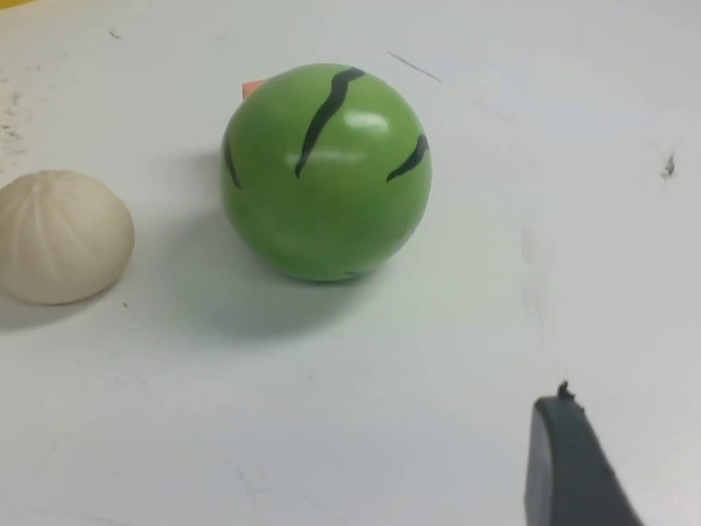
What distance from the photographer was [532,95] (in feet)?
1.304

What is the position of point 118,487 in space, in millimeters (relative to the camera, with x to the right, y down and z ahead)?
(-68, 66, 235)

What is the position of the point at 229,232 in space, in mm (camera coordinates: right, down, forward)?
(-48, -12, 319)

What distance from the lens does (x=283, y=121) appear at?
255 mm

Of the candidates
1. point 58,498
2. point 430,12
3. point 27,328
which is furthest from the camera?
point 430,12

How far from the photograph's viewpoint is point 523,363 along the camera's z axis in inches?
10.83

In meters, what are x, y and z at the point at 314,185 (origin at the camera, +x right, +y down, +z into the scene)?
(-0.011, -0.024, 0.251)

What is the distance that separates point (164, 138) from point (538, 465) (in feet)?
0.980

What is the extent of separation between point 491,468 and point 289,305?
0.304ft

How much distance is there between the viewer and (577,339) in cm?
28.3

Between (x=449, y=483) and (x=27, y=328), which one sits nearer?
(x=449, y=483)

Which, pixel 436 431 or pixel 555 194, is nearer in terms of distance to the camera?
pixel 436 431

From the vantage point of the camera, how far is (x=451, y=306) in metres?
0.293

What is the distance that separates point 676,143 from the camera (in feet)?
1.219

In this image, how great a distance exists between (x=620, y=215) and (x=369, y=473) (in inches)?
6.41

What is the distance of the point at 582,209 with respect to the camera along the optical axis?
0.336 metres

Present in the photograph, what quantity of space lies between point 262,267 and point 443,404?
0.292 ft

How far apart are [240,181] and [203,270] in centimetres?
5.5

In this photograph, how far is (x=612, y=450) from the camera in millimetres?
251

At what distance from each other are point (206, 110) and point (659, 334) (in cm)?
22.3

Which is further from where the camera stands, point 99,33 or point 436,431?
point 99,33

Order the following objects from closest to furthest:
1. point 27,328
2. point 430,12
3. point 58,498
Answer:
point 58,498
point 27,328
point 430,12

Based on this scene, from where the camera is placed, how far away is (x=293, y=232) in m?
0.261
